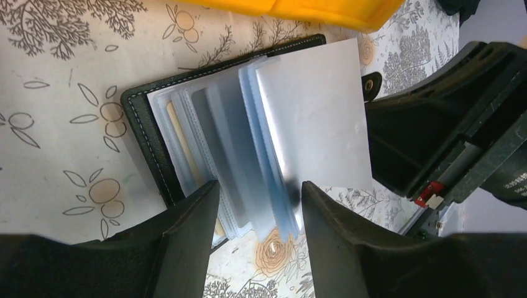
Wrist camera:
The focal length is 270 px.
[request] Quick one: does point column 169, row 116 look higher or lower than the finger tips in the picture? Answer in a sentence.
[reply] Point column 169, row 116 is higher in the picture.
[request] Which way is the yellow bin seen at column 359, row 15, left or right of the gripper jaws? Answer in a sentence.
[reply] With respect to the fingers, the yellow bin is located on the right.
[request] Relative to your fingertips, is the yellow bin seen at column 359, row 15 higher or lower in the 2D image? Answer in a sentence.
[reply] The yellow bin seen at column 359, row 15 is higher in the 2D image.
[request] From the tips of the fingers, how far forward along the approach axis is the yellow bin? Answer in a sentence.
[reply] To be level with the yellow bin, the gripper must still advance 113 mm.
